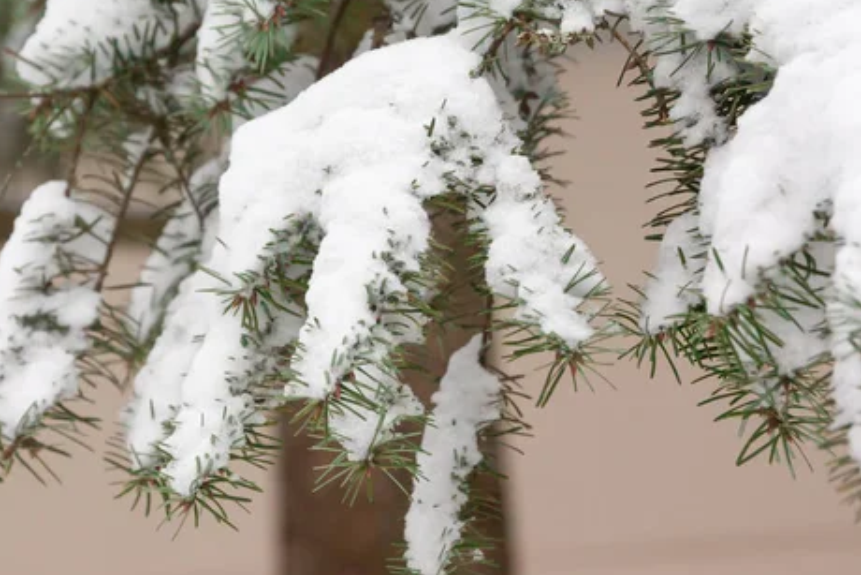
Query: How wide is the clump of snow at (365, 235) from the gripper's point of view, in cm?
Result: approximately 21.3 cm
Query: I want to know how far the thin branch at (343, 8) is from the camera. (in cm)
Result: approximately 88.0 cm
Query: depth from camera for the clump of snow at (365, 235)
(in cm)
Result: approximately 68.4 cm
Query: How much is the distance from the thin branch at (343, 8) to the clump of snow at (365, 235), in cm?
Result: approximately 23.6 cm
